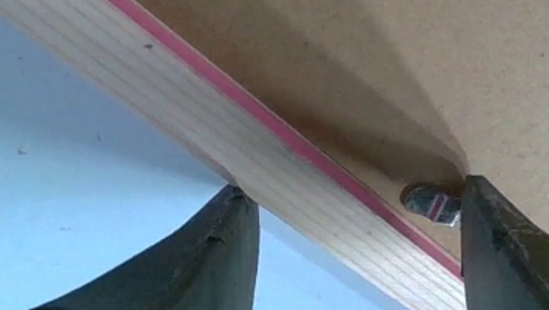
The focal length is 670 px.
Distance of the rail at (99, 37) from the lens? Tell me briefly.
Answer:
About 0.121 meters.
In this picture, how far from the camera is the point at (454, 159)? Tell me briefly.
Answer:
Maybe 0.147 meters.
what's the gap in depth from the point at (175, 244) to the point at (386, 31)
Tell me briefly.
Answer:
0.021 meters more distance.
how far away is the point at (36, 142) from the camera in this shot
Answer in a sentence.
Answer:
I'd say 0.149 meters.
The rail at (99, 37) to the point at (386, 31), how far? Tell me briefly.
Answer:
0.053 meters or so.
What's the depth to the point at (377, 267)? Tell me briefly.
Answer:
Close to 0.152 meters.
